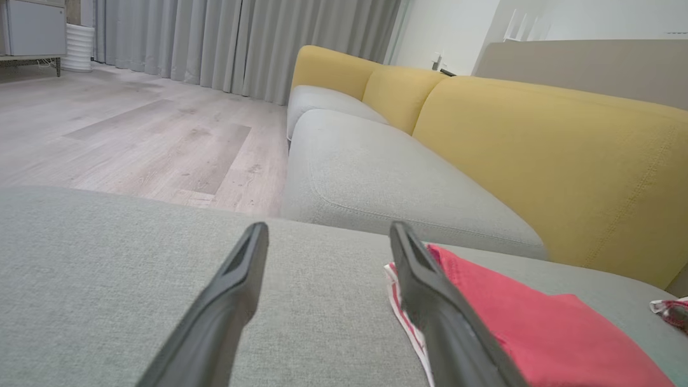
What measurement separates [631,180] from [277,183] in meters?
1.184

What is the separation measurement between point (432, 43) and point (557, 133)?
1.823 m

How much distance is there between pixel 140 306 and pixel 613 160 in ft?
2.819

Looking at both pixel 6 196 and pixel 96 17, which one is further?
pixel 96 17

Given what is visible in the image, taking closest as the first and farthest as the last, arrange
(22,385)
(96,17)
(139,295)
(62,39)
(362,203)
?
(22,385)
(139,295)
(362,203)
(62,39)
(96,17)

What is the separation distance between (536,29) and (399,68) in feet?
2.644

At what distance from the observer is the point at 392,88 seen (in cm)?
207.1

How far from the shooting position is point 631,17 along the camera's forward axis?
1261 millimetres

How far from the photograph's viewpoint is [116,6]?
9.412ft

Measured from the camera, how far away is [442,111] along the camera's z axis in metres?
1.415

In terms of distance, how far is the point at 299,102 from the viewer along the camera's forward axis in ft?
6.199

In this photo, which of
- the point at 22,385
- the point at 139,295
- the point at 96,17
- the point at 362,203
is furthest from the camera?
the point at 96,17

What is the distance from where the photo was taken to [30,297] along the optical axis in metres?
0.182

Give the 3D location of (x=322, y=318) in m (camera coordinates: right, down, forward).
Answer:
(-0.017, 0.095, 0.231)

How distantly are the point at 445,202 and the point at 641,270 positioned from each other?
1.546 ft

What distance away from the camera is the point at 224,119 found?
2218 millimetres

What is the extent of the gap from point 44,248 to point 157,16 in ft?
11.999

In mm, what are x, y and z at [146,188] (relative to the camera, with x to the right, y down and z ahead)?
(-699, -19, 1055)

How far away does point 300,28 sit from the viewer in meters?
3.252

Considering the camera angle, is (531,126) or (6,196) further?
(531,126)

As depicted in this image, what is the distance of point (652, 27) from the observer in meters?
1.175

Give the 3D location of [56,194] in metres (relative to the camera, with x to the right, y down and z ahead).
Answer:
(-0.315, 0.000, 0.314)

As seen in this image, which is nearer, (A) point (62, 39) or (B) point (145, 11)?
(A) point (62, 39)
